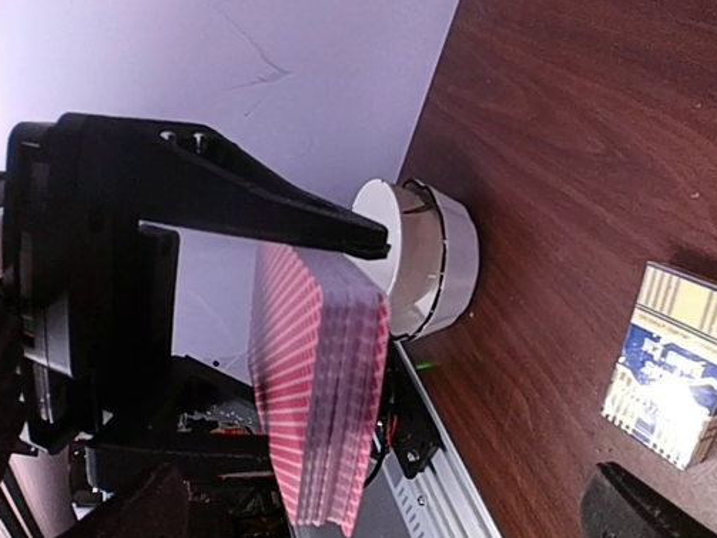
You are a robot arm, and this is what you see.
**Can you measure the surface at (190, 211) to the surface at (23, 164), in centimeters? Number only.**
4.9

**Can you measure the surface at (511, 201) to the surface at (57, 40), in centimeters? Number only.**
47.8

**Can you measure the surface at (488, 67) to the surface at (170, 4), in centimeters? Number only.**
32.3

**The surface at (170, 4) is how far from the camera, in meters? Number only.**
0.418

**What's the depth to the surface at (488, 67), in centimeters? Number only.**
38.9

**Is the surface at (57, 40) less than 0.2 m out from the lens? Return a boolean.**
False

